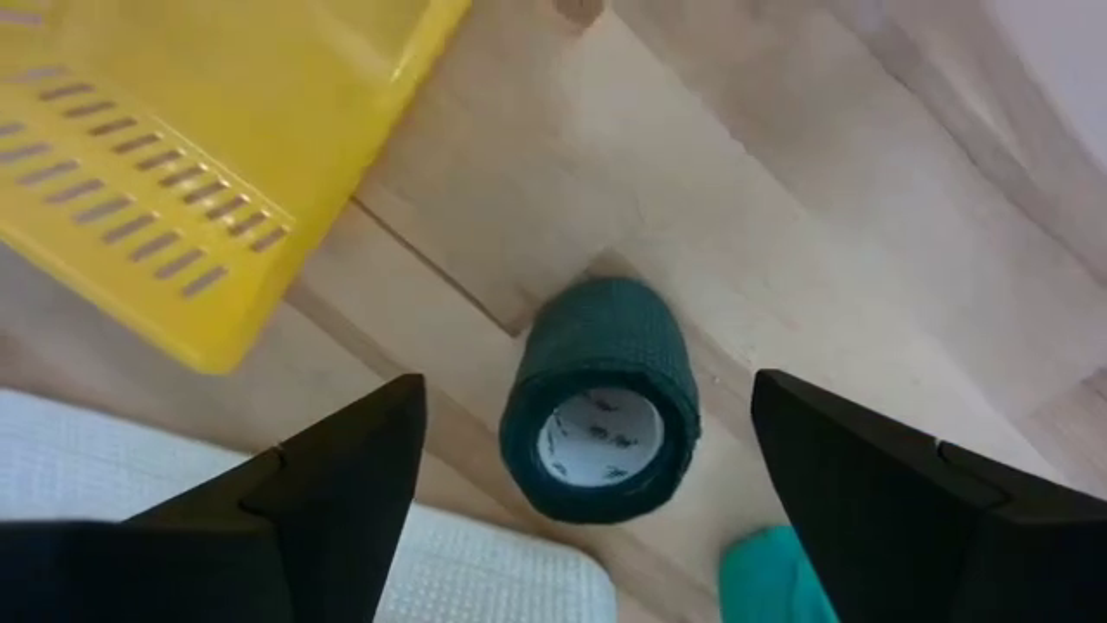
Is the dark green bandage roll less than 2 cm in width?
No.

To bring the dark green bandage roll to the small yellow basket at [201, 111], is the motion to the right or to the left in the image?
Left.

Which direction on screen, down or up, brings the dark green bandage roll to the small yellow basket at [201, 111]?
Up.

